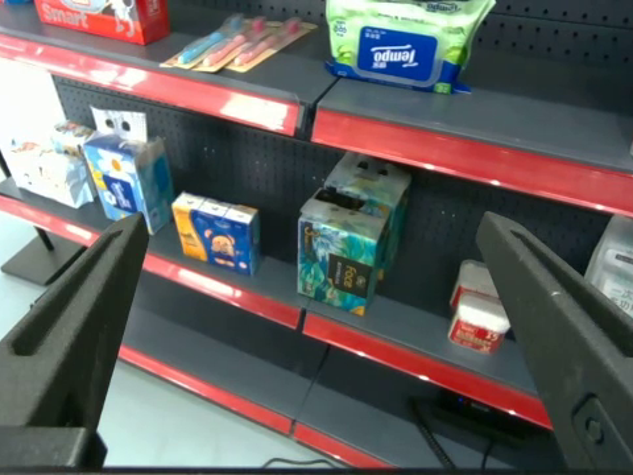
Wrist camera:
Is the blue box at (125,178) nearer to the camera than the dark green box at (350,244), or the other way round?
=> dark green box
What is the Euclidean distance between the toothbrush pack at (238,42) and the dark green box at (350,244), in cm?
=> 35
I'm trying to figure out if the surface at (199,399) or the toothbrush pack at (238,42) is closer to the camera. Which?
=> toothbrush pack at (238,42)
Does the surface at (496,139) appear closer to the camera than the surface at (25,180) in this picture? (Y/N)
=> Y
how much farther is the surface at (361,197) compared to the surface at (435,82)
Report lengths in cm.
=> 18
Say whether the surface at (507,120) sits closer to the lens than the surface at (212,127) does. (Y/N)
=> Y
